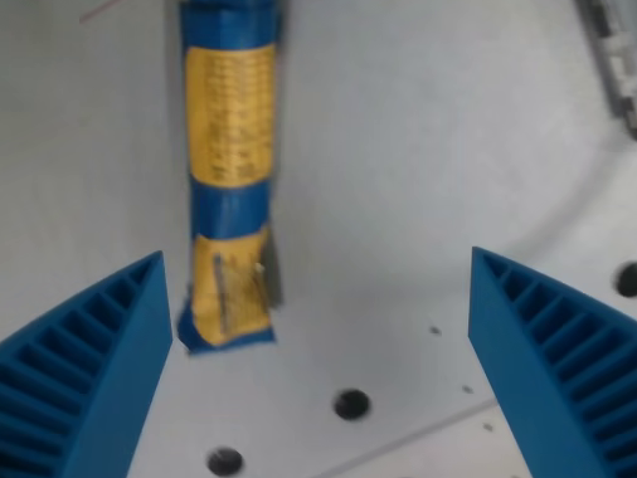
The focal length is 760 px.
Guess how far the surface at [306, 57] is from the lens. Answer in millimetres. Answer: Roughly 299 millimetres from the viewpoint.
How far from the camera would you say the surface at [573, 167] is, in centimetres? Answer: About 32.0 centimetres from the camera.
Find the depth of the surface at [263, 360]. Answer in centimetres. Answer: Looks like 35.5 centimetres.
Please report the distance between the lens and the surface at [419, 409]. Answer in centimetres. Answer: Estimated at 36.8 centimetres.
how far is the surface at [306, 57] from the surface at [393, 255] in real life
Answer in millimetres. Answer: It comes to 94 millimetres.
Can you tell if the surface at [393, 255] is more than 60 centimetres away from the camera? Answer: no
